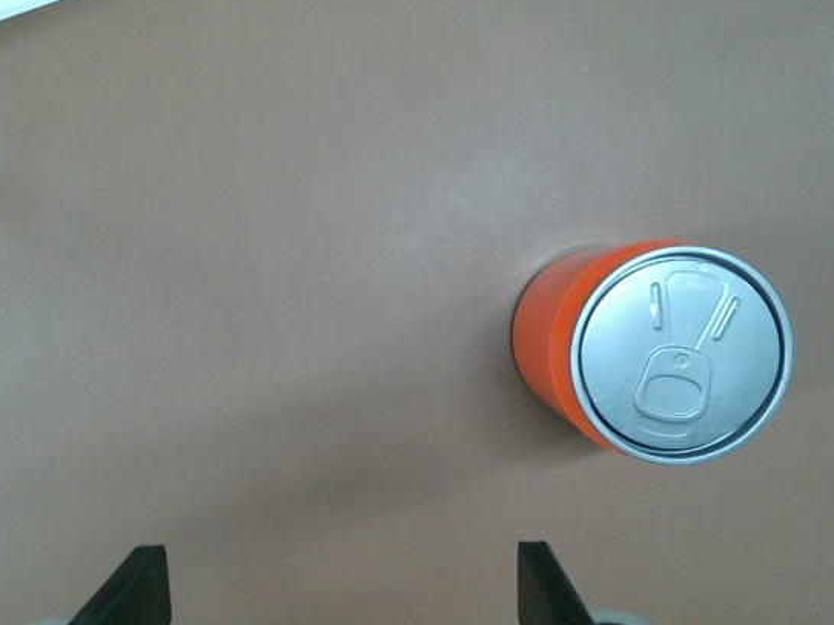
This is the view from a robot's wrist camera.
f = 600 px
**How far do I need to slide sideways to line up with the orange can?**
To be in line with the orange can, the fingertips should slide 21.9 cm right.

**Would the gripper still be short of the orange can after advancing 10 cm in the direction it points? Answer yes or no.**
yes

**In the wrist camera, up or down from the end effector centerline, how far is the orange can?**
The TCP, moving up or down in the tool frame to center on the orange can, needs to go 2.2 cm up.

